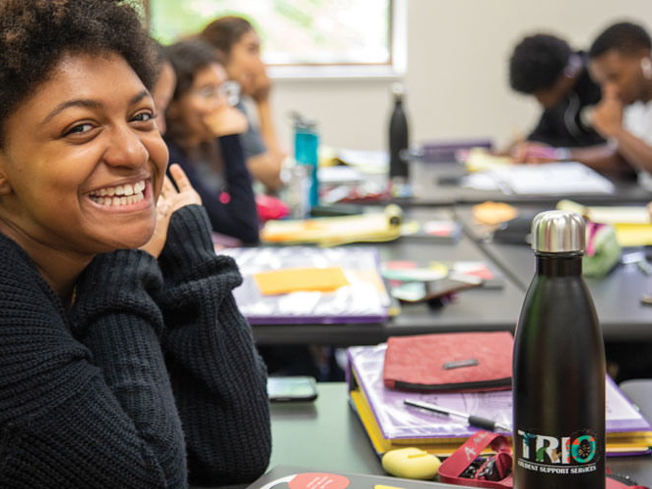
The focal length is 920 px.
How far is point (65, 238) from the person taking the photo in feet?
3.39

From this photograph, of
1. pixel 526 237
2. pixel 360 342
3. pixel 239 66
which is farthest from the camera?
pixel 239 66

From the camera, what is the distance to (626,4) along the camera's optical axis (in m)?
5.61

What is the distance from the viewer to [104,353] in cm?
100

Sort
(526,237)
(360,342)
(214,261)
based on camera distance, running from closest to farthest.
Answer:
(214,261) → (360,342) → (526,237)

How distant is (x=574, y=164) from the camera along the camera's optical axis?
3573mm

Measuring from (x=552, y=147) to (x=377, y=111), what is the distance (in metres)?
1.58

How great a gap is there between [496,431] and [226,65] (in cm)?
261

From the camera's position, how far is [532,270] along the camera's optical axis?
1968 mm

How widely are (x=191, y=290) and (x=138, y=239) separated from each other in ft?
0.35

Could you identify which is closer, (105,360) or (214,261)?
(105,360)

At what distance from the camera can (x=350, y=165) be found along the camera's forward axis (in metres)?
3.79

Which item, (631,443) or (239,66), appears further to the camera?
(239,66)

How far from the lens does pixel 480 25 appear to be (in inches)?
221

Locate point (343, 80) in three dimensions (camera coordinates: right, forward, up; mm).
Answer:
(108, 5671, 1009)

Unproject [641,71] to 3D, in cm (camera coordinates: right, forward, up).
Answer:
(124, 363, 68)

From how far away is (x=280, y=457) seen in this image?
3.63 ft

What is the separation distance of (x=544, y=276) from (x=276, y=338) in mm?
825

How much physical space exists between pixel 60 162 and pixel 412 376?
51 centimetres

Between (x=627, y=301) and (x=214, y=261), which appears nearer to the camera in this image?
(x=214, y=261)

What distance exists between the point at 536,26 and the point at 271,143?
2.70 m

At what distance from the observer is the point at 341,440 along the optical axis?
112 cm

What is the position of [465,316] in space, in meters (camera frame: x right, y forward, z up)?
(0.24, 1.61, -0.12)
